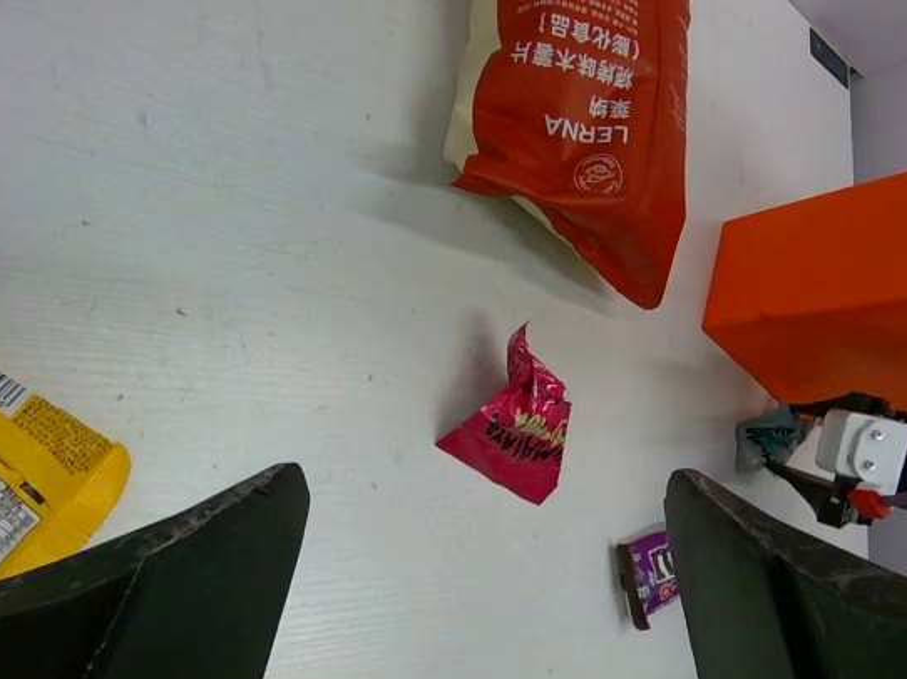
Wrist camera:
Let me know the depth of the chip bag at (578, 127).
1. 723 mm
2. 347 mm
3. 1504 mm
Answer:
2
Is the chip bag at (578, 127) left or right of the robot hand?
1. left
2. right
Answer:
2
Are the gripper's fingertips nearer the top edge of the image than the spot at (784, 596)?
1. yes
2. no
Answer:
1
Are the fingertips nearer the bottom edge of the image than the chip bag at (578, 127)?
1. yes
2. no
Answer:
1
